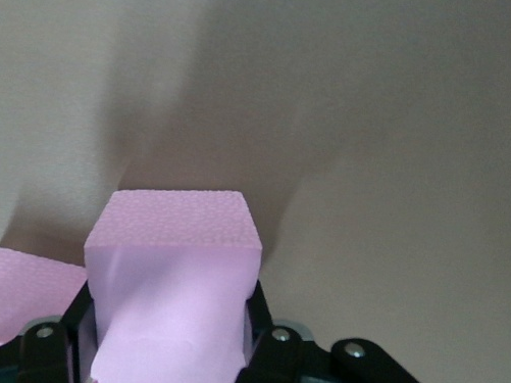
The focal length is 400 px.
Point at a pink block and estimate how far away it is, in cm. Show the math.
Position in the image: (172, 255)
Opposite edges: (92, 295), (250, 295)
Apparent size = 250 - 92 = 158 px
True size: about 5.5 cm
Distance from the camera = focal length * true size / apparent size = 400 * 5.5 / 158 = 13.9 cm
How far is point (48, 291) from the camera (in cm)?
17.5
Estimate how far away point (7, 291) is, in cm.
16.8
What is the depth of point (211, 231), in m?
0.14
